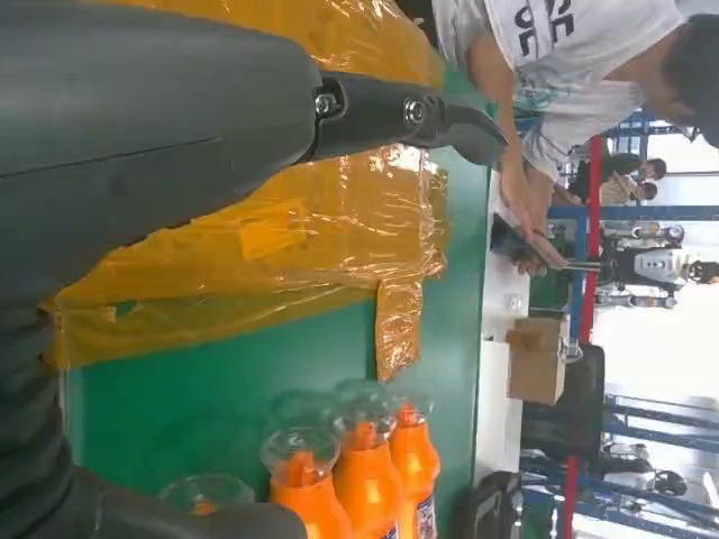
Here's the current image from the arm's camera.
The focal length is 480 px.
[request] i need the depth for the surface at <188, 444>
[A] 0.147 m
[B] 0.099 m
[C] 0.218 m
[D] 0.324 m
[reply] D
[request] Depth reading at the surface at <165, 421>?
[A] 0.591 m
[B] 1.138 m
[C] 0.307 m
[D] 0.159 m
[reply] C
[request] What's the depth of the surface at <533, 353> in this frame?
[A] 0.697 m
[B] 1.175 m
[C] 1.981 m
[reply] B
